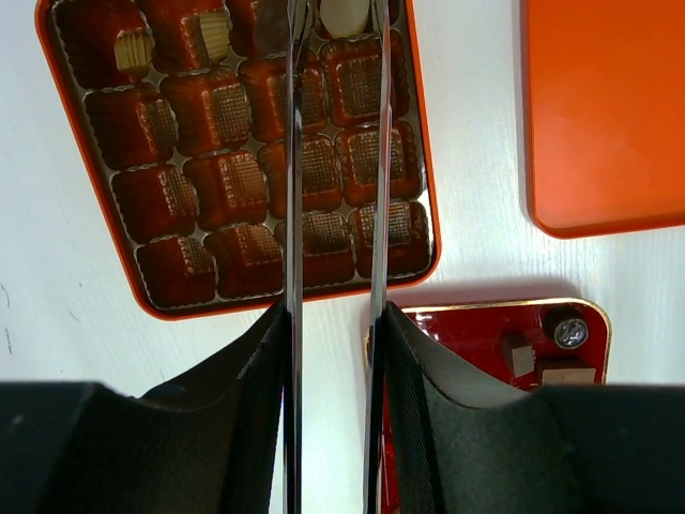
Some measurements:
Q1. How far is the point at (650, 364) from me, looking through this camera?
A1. approx. 12.0 inches

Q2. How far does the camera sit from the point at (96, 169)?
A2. approx. 9.0 inches

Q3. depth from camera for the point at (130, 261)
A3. approx. 9.6 inches

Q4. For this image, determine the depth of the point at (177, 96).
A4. approx. 9.1 inches

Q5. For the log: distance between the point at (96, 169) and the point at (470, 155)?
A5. approx. 8.6 inches

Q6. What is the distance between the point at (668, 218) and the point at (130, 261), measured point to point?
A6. approx. 13.3 inches

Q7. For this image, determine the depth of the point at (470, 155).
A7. approx. 10.5 inches

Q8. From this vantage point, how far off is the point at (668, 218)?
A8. approx. 10.6 inches

